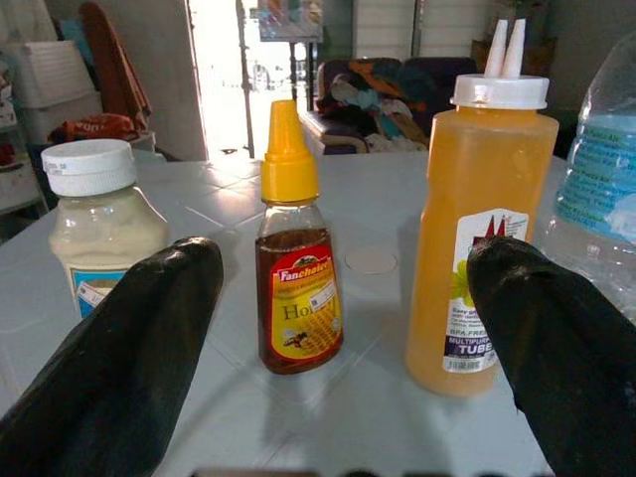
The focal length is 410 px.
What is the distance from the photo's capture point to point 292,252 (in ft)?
0.758

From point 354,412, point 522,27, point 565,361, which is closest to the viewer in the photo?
point 565,361

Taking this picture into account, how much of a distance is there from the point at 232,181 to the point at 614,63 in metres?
0.516

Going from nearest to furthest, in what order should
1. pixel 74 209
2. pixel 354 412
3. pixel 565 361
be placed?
pixel 565 361
pixel 74 209
pixel 354 412

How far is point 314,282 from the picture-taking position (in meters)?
0.241

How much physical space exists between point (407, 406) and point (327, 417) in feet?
0.158

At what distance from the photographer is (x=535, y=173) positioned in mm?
183

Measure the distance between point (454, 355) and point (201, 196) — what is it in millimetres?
448

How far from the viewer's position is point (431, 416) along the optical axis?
0.233 metres

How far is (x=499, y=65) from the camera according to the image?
0.178 metres

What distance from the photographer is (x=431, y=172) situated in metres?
0.203

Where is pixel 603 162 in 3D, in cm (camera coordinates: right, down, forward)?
(14.4, -3.8, 20.9)

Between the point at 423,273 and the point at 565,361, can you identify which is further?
the point at 423,273

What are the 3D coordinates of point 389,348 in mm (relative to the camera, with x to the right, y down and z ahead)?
(46, 78, 286)

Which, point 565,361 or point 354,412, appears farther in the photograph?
point 354,412

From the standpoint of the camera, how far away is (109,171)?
203 millimetres

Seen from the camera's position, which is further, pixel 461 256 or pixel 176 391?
pixel 461 256

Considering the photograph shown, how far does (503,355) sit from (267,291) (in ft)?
0.560

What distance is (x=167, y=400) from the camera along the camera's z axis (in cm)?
7.2

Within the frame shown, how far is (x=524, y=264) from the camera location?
0.081 meters

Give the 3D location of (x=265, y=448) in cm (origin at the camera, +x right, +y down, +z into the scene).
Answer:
(-3.1, 11.3, 21.7)

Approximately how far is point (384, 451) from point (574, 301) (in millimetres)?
179

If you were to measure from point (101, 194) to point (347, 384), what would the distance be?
0.178m
